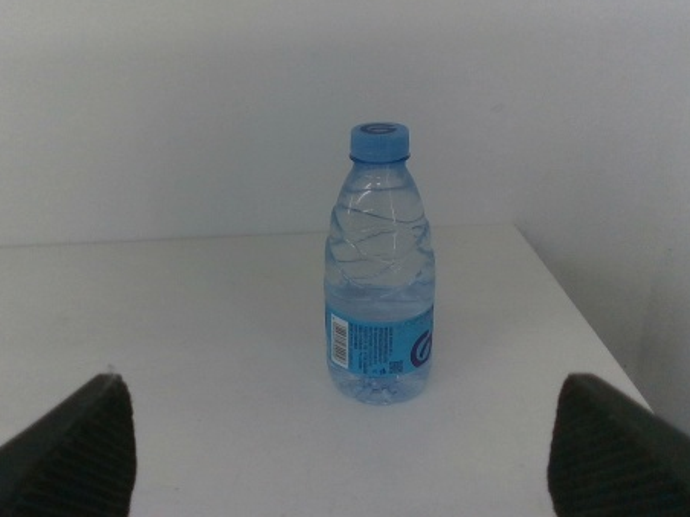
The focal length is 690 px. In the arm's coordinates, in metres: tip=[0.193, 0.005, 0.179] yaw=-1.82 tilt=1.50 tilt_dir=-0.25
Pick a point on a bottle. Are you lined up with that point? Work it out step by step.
Bottle: at (379, 272)
Where the gripper would land if lowered vertically: below the image
Offset right in the image ~ 0.034 m
Offset up in the image ~ 0.253 m
Image right, in the arm's axes = (cos(yaw), sin(yaw)) = (cos(-1.82), sin(-1.82)) = (-0.247, -0.969)
Image up, in the arm's axes = (-sin(yaw), cos(yaw)) = (0.969, -0.247)
Move = offset right * image right + offset up * image up = 0.034 * (-0.247, -0.969) + 0.253 * (0.969, -0.247) = (0.237, -0.095) m
Goal = tip + move = (0.193, 0.005) + (0.237, -0.095) = (0.430, -0.090) m
Length of the move = sqrt(0.237**2 + (-0.095)**2) = 0.255 m
Lined up (within 0.02 m)? 0.255 >= 0.02, so no
